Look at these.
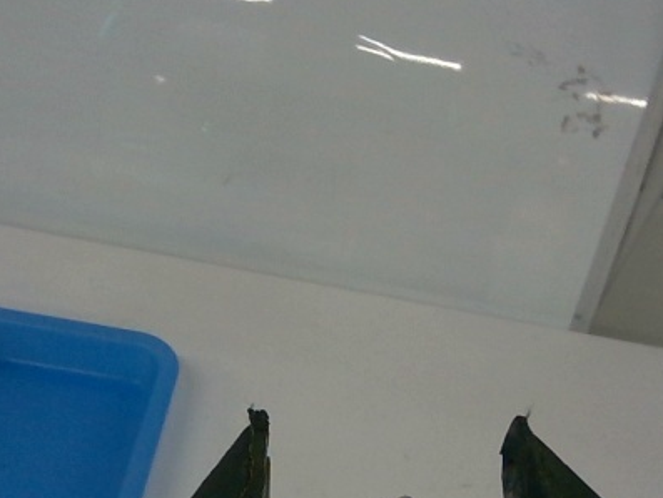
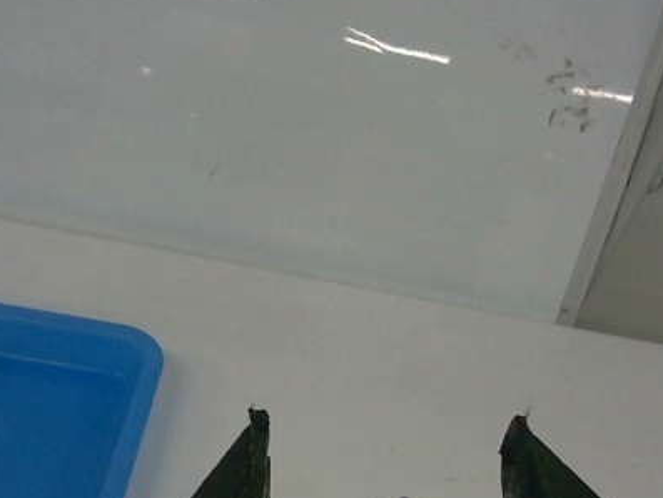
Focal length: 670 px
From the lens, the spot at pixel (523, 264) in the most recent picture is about 65.9cm away.
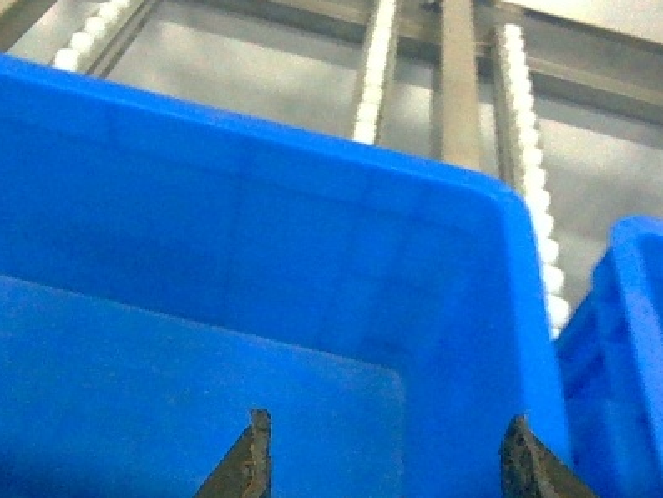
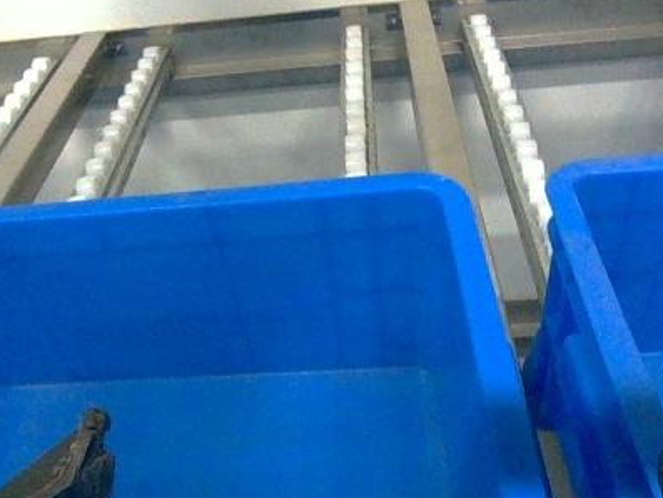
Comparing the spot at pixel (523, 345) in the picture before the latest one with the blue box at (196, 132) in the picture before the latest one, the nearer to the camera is the spot at pixel (523, 345) in the picture before the latest one.
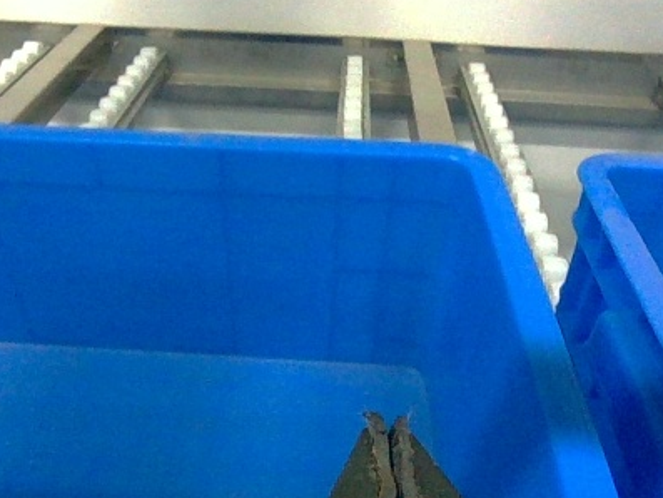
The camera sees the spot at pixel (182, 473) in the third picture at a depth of 37.5cm.
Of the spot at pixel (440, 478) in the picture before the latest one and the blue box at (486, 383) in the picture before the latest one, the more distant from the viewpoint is the spot at pixel (440, 478) in the picture before the latest one.
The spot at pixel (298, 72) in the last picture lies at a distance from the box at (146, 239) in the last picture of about 65.3cm.
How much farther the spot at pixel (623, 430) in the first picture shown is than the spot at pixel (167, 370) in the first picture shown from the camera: 9.0cm.
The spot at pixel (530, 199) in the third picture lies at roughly 68.1cm from the camera.
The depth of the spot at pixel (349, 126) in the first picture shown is 61.7cm.
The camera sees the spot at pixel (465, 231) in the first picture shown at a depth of 64.8cm.
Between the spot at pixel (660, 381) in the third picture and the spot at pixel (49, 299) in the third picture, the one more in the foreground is the spot at pixel (660, 381) in the third picture.
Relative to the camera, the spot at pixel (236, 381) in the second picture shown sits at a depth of 50.9cm.
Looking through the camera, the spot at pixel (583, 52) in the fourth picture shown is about 97.8cm away.
